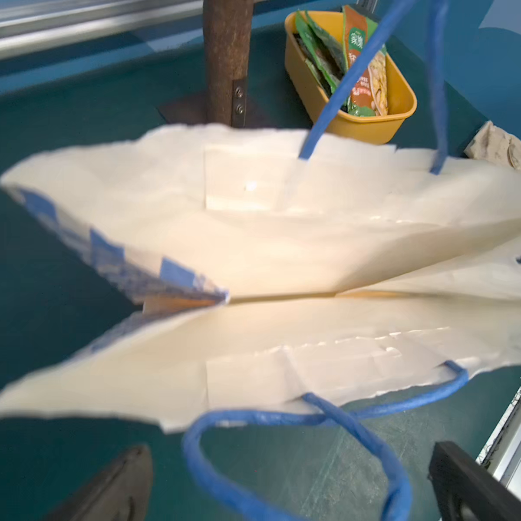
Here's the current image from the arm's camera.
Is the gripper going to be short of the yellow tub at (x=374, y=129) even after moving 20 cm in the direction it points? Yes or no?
yes
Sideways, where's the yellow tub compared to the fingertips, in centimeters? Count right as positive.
11.7
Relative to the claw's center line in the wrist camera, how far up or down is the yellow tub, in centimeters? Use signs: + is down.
-7.0
